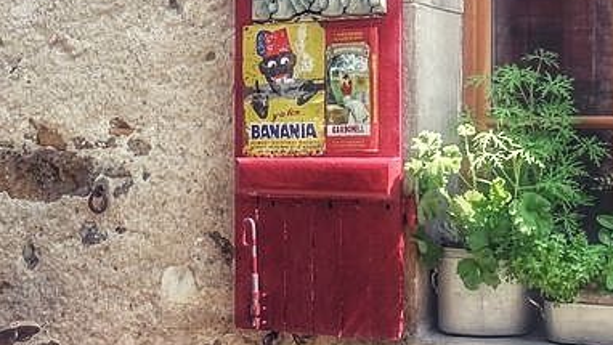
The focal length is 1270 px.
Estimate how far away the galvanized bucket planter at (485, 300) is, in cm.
350.4
